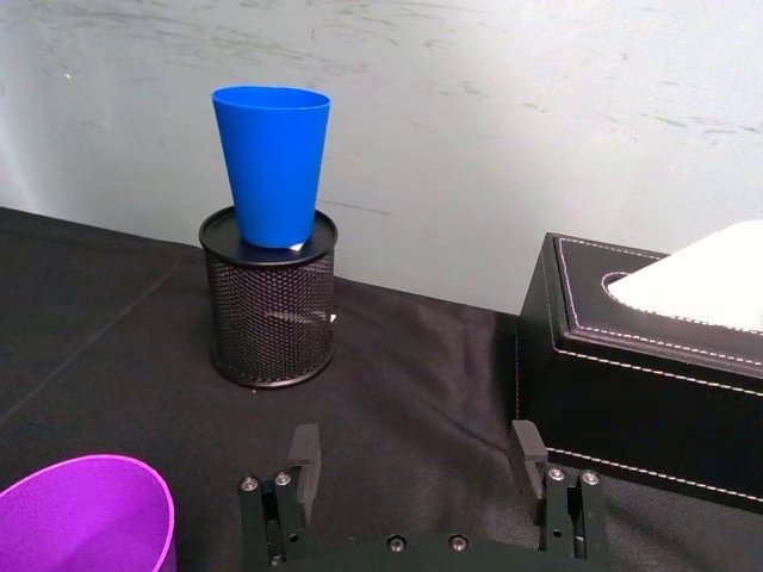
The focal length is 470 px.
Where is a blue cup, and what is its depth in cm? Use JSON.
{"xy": [273, 165], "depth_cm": 23.9}
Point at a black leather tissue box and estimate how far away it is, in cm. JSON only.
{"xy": [644, 368], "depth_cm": 23.2}
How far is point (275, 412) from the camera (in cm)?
29.6
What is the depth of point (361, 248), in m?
0.721
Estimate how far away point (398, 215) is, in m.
0.675
